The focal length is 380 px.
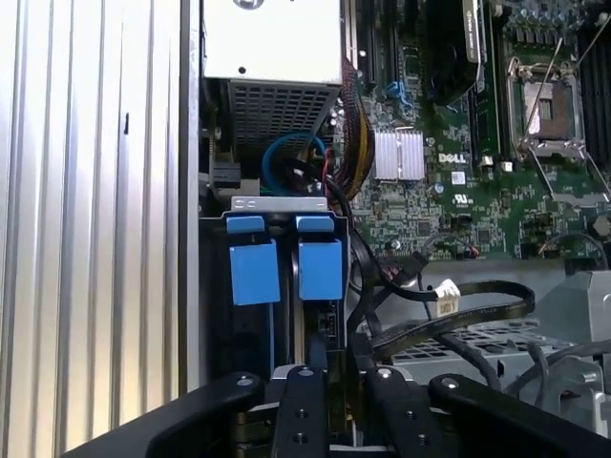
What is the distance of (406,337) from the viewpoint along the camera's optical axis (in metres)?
0.180

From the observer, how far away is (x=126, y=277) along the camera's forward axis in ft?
0.997

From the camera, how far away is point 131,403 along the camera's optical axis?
0.296m

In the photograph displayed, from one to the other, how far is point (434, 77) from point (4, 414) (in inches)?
16.84

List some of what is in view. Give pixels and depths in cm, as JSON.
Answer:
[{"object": "white connector", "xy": [445, 297], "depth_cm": 21.8}]

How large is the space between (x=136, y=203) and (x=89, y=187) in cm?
3.9

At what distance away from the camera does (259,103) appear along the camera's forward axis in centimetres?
18.7

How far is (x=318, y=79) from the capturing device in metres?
0.169

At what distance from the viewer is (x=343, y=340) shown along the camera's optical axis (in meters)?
0.175

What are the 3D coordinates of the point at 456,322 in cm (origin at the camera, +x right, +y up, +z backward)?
(7.4, -4.4, -18.4)

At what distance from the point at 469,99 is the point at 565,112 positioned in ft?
0.335

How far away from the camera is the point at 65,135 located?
30.4cm

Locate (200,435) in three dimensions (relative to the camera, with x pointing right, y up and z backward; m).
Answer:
(-0.026, -0.050, -0.093)

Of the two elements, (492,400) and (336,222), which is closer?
(492,400)

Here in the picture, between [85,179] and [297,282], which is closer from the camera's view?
[297,282]

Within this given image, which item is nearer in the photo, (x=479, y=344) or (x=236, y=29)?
(x=236, y=29)

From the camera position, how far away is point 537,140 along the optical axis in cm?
34.8

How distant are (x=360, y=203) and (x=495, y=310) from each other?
155 millimetres
